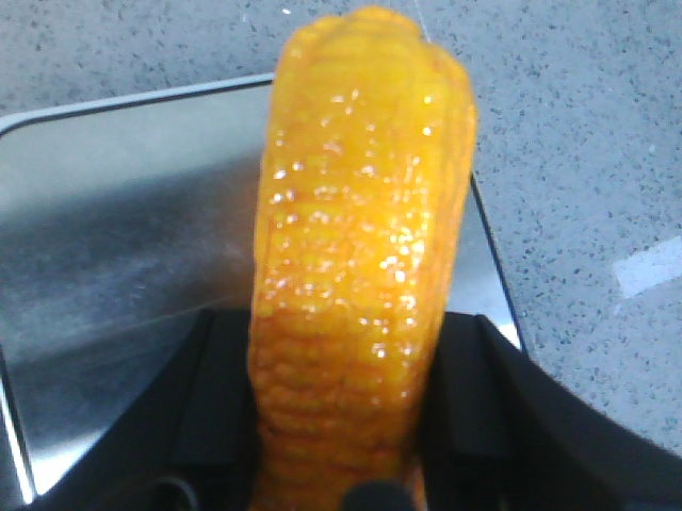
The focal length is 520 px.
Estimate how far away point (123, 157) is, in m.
0.136
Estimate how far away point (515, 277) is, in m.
0.204
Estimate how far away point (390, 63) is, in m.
0.088
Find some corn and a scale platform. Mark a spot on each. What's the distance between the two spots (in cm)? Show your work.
Corn: pixel (357, 266), depth ≈ 8.7 cm
Scale platform: pixel (117, 245), depth ≈ 13.2 cm
Offset in the image plane ≈ 5.9 cm
Depth offset = 13.2 - 8.7 = 4.5 cm
Distance = √(offset in the image plane² + depth offset²) = √(5.9² + 4.5²) = 7.4 cm
